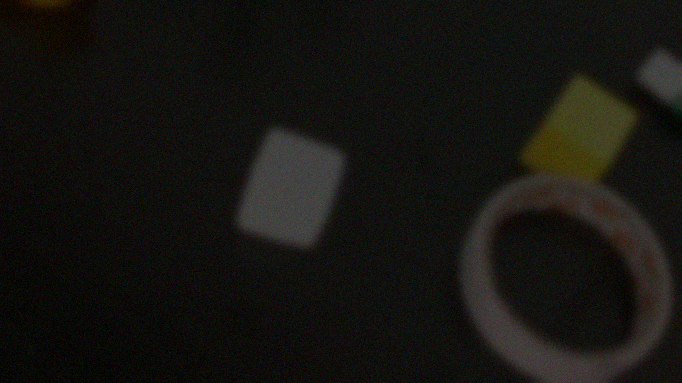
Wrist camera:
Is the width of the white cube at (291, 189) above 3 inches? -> nope
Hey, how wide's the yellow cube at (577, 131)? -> 1.4 inches
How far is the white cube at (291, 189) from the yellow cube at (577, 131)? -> 5.3 inches
